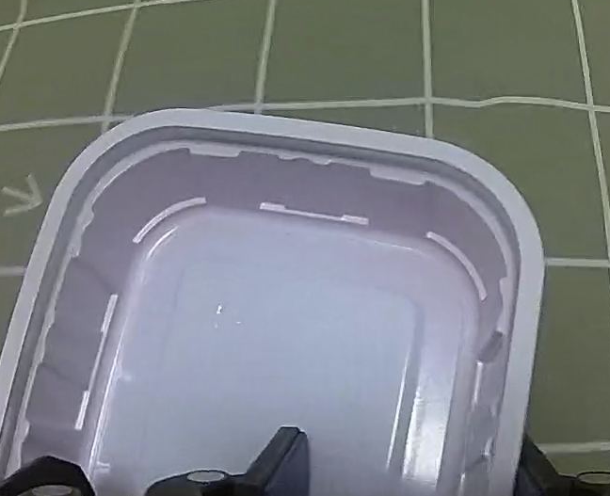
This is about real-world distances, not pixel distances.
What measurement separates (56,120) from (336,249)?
113 mm

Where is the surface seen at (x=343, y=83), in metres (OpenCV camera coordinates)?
(0.011, -0.049, 0.204)

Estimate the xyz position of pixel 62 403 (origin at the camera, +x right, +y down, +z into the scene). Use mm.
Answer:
(-52, 32, 140)

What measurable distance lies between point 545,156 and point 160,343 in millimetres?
114

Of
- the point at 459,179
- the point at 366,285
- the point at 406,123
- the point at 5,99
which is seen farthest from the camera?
the point at 5,99

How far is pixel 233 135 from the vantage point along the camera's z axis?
146mm

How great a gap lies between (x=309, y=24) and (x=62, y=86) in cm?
8.4

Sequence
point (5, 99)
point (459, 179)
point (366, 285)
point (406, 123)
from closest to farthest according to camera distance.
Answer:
1. point (459, 179)
2. point (366, 285)
3. point (406, 123)
4. point (5, 99)

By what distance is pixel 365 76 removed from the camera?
204mm

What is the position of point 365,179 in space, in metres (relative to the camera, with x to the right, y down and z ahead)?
(0.012, -0.014, 0.146)

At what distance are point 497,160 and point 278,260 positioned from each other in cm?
7.0

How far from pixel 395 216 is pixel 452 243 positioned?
1.4 cm

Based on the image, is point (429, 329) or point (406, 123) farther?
point (406, 123)

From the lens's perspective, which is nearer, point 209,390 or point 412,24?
point 209,390

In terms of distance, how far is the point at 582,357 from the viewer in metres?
0.163

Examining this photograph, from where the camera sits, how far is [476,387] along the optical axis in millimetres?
139

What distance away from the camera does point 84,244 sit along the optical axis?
0.148 meters

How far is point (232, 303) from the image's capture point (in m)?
0.158

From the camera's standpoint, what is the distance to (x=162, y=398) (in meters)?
0.149

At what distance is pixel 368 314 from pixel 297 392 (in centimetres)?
2.3

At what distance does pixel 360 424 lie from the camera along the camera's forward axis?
0.470 feet

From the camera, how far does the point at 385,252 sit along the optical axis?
15.7 centimetres

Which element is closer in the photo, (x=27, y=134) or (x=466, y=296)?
(x=466, y=296)
